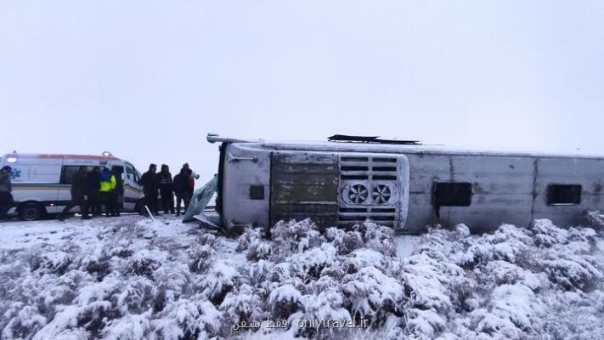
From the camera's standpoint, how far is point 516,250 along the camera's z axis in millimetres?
6195

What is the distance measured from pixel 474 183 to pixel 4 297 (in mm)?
8609

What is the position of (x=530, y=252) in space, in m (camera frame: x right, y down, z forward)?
(4.07, 1.48, 6.31)

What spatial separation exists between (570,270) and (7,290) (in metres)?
8.24

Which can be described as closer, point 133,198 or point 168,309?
point 168,309

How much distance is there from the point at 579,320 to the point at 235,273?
462 centimetres

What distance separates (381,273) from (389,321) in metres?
0.65

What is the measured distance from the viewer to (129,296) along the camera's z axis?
4449 mm

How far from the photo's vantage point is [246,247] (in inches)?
260

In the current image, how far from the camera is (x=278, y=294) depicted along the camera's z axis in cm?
456

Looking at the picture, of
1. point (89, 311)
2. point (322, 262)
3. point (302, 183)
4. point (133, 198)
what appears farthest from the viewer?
point (133, 198)

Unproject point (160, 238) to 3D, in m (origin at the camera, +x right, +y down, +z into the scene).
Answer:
(-3.05, 1.47, 7.62)

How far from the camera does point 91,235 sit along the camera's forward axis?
7.91 m

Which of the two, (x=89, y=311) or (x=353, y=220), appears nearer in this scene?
(x=89, y=311)

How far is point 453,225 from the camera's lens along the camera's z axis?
7949mm

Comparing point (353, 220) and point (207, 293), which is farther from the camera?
point (353, 220)

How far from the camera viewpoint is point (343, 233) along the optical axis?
662 centimetres

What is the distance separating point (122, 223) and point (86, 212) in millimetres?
2641

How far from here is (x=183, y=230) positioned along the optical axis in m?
8.51

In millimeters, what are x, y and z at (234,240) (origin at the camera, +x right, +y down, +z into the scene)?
(-1384, 1446, 7312)

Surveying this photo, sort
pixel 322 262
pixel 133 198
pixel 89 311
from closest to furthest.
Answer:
pixel 89 311, pixel 322 262, pixel 133 198

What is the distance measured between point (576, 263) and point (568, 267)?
21 cm

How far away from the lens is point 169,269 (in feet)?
16.8
